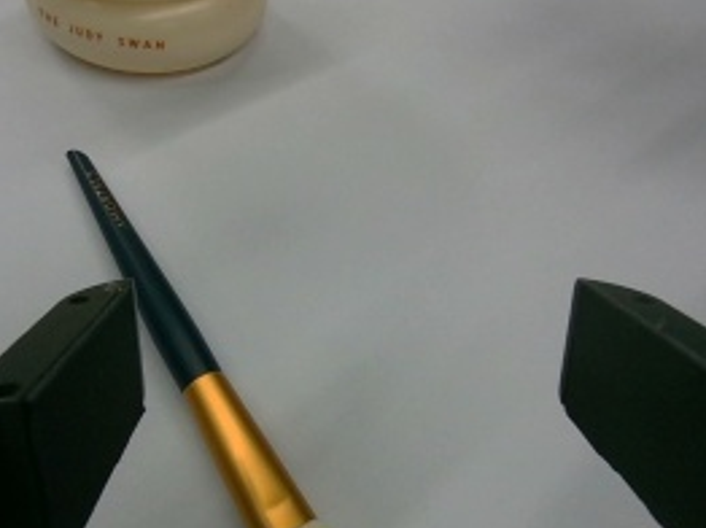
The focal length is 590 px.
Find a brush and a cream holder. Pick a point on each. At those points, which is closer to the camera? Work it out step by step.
Brush: pixel (200, 375), depth ≈ 15.7 cm
Cream holder: pixel (146, 9), depth ≈ 21.6 cm
Compare the depths: 15.7 < 21.6
Closer: brush
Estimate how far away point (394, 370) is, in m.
0.175
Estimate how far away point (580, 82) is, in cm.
28.1
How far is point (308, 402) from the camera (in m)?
0.165
